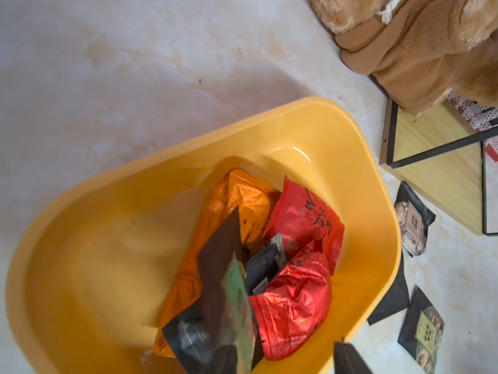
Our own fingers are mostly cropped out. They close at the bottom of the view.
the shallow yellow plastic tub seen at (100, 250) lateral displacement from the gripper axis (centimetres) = left by 11.9
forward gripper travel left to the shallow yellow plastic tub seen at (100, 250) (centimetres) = 7.2
